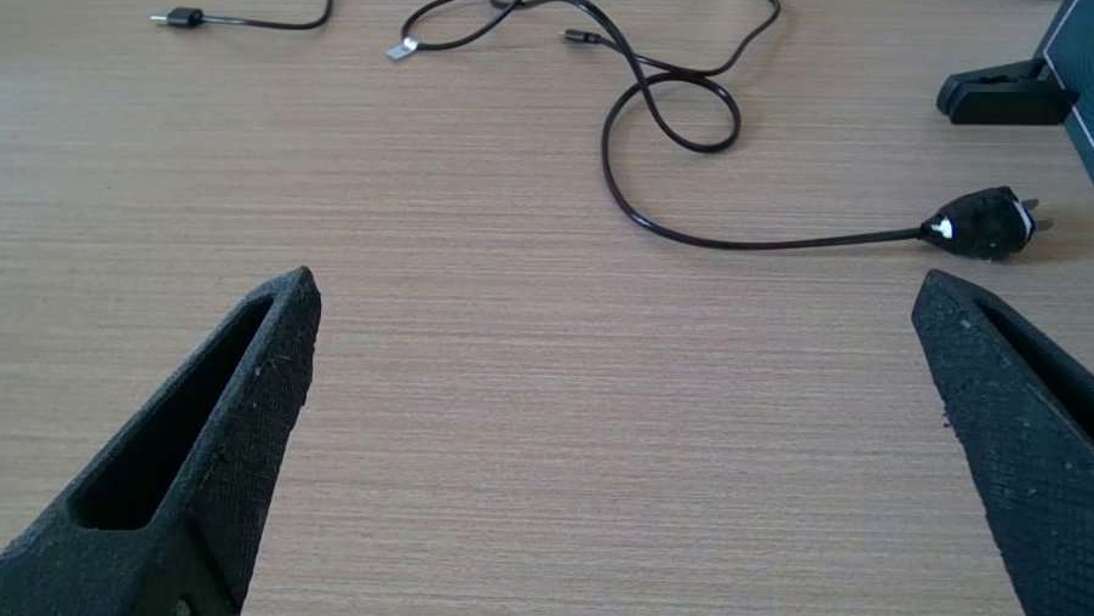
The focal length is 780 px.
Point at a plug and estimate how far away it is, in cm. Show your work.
Position in the image: (986, 226)
Opposite edges: (933, 243), (1031, 211)
Apparent span = √((1031 - 933)² + (243 - 211)²) = 103 px
Real span ≈ 4.7 cm
Distance from the camera = focal length · real span / apparent span = 780 · 4.7 / 103 = 35.6 cm
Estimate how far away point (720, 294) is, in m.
0.34
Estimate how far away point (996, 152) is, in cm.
39.2
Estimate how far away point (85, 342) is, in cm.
32.9
